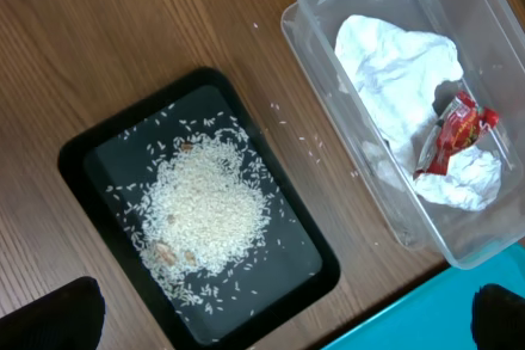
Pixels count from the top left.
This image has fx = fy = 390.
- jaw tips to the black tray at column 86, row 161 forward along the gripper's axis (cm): 29.3
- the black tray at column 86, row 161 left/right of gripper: left
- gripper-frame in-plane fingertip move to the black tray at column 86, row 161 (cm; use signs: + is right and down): (-21.5, 10.5)
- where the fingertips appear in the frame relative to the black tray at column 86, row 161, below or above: below
